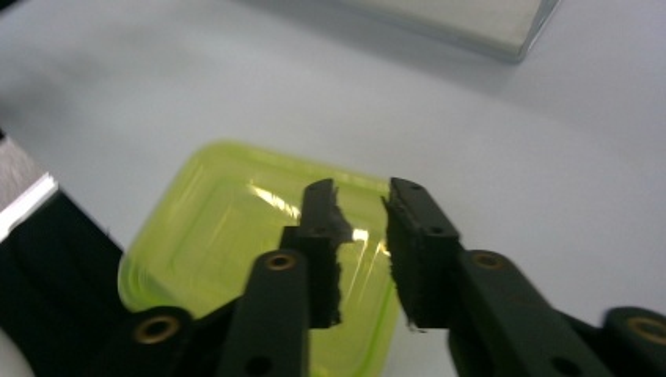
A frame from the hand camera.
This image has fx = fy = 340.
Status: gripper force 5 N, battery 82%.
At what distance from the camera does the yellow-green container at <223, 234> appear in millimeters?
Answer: Maybe 248 millimeters.
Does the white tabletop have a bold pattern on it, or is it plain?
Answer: It looks plain
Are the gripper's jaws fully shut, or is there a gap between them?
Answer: Open, with a gap between them
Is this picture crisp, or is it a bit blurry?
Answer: The picture is a bit blurry, with soft edges on many of the things in view.
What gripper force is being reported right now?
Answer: The reported gripper force is 5 N.
